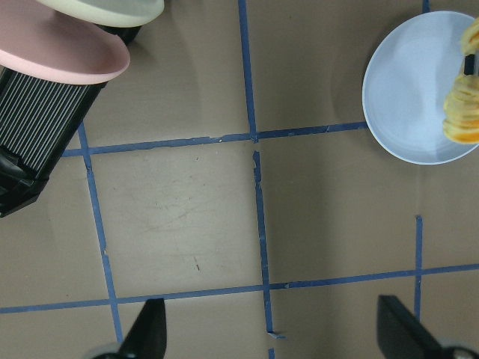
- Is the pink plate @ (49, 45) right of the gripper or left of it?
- Left, I think.
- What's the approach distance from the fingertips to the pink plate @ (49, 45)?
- The pink plate @ (49, 45): 21.2 centimeters.
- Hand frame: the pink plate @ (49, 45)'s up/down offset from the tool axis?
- 17.3 centimeters up in the tool frame.
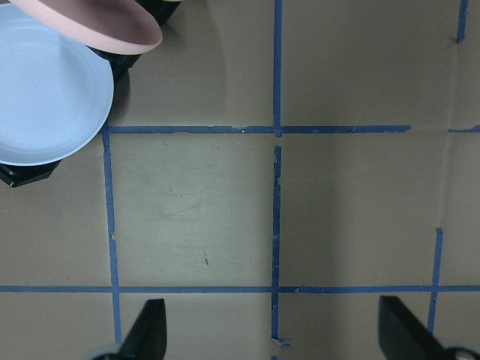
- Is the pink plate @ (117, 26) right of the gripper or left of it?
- Left, I think.
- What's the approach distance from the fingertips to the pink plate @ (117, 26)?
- The pink plate @ (117, 26): 23.7 centimeters.
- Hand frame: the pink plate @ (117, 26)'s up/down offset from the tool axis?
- 19.9 centimeters up in the tool frame.
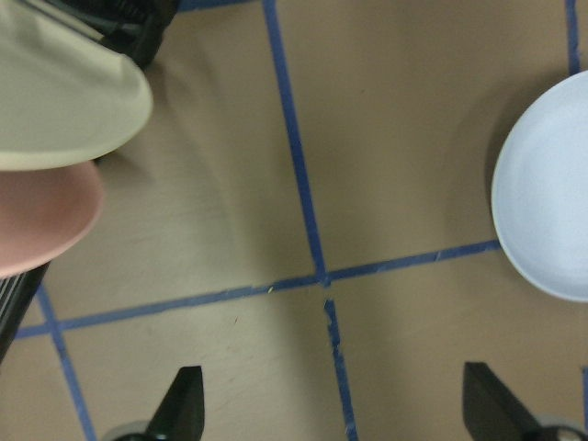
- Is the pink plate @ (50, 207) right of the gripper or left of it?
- Left, I think.
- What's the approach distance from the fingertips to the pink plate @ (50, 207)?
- The pink plate @ (50, 207): 11.8 centimeters.
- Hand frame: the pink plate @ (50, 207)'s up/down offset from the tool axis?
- 5.4 centimeters up in the tool frame.
